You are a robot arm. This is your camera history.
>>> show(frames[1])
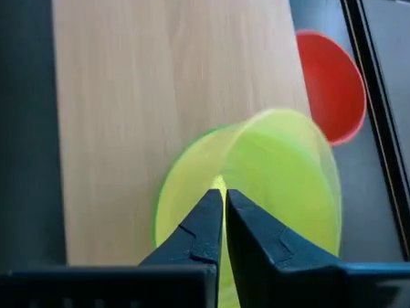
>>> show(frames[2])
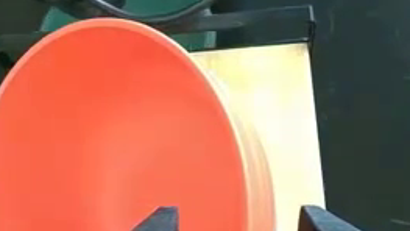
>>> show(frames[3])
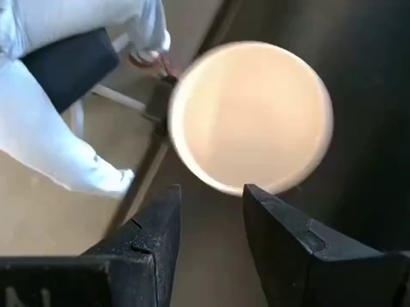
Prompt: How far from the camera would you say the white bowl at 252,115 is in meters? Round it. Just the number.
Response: 0.33

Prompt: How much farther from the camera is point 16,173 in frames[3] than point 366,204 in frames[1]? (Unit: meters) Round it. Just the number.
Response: 0.59

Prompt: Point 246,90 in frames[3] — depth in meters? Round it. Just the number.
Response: 0.32

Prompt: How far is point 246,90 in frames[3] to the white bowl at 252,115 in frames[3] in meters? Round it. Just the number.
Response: 0.03

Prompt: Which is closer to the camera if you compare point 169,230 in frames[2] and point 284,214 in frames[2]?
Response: point 169,230 in frames[2]

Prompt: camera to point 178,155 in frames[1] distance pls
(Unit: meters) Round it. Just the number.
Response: 0.20

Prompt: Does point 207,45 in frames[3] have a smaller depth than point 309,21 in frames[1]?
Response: Yes.

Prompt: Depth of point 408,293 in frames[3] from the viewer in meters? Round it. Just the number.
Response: 0.04

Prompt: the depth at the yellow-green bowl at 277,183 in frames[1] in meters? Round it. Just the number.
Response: 0.15

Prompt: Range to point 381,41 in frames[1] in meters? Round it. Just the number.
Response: 1.85

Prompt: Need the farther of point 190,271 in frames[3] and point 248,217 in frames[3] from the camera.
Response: point 190,271 in frames[3]

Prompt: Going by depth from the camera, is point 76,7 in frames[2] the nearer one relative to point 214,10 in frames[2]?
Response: Yes.

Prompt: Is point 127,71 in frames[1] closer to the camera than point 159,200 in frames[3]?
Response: No.

